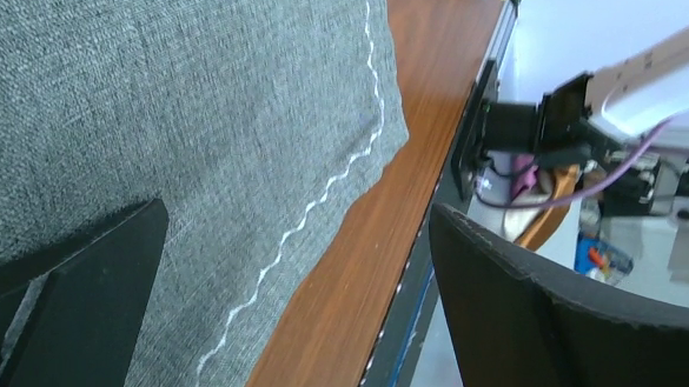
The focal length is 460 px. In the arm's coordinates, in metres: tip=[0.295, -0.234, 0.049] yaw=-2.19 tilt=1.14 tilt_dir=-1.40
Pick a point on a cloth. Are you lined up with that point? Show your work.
Cloth: at (159, 27)
Going straight down, the gripper lands at: (205, 193)
Error right in the image ≈ -0.020 m
Error up in the image ≈ 0.058 m
Image right, in the arm's axes = (cos(yaw), sin(yaw)) = (cos(-2.19), sin(-2.19)) = (-0.580, -0.814)
Image up, in the arm's axes = (-sin(yaw), cos(yaw)) = (0.814, -0.580)
Move = error right × image right + error up × image up = -0.020 × (-0.580, -0.814) + 0.058 × (0.814, -0.580) = (0.059, -0.017) m
Goal = tip + move = (0.295, -0.234) + (0.059, -0.017) = (0.354, -0.251) m
Length of the move = √(0.059² + (-0.017)²) = 0.061 m
Lined up (within 0.02 m)? 0.061 ≥ 0.02, so no
